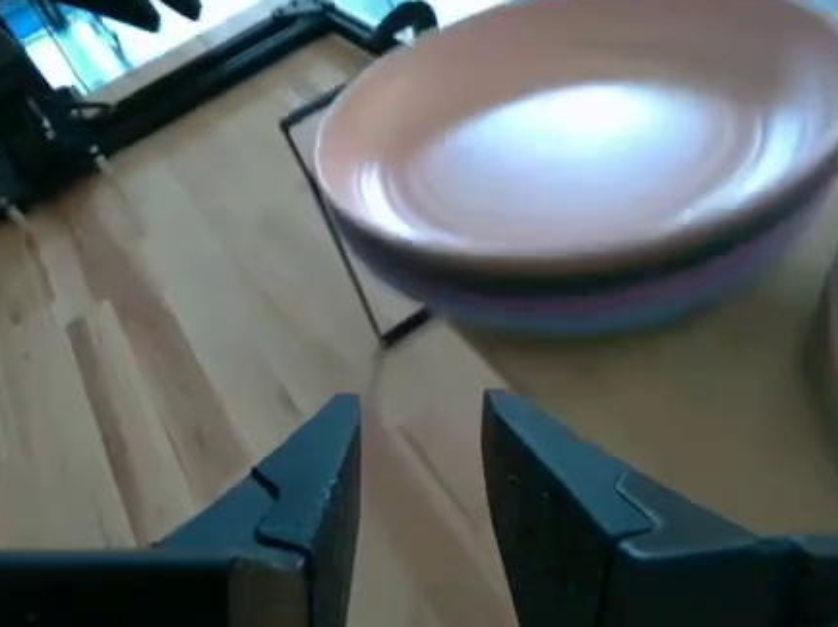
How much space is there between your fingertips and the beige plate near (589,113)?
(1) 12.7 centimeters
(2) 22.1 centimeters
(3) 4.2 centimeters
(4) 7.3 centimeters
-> 2
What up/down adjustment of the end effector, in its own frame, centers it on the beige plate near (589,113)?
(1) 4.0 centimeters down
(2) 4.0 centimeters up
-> 2
